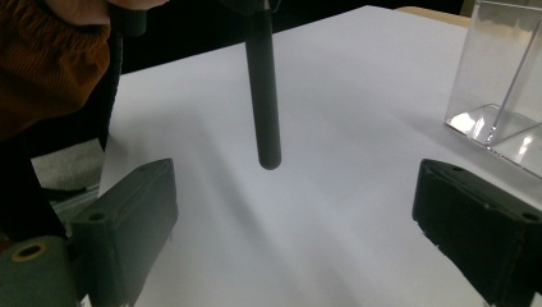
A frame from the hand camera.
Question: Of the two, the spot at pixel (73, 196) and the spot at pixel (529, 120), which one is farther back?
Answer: The spot at pixel (73, 196)

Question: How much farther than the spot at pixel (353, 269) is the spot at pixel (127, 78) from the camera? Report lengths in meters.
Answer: 0.309 m

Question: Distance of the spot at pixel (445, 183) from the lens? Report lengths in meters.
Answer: 0.079 m

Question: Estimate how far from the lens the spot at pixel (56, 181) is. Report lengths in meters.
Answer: 1.377 m

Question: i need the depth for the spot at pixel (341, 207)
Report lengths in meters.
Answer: 0.196 m

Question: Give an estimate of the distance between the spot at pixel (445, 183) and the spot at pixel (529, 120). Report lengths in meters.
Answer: 0.155 m

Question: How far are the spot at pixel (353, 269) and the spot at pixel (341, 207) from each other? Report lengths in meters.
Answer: 0.045 m

